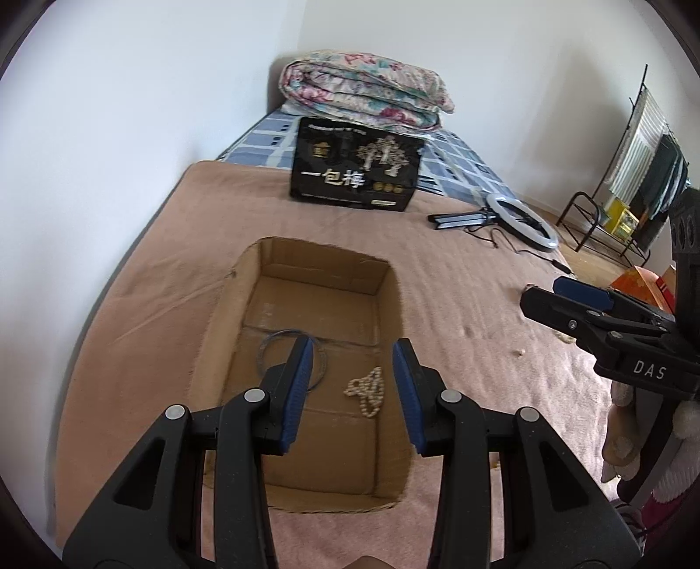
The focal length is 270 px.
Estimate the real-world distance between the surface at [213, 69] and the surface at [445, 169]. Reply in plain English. I'd say 30.1 inches.
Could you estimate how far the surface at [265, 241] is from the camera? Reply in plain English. About 11.8 inches from the camera.
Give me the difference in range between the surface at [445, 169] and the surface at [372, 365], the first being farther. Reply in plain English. The surface at [445, 169] is farther by 21.8 inches.
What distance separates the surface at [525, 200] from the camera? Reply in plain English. Maybe 70.0 inches.
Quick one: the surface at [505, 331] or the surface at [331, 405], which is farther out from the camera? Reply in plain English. The surface at [505, 331] lies farther out.
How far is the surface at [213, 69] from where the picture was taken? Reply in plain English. I'd estimate 16.4 inches.
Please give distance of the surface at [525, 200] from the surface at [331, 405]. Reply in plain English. Estimated: 87.2 inches.
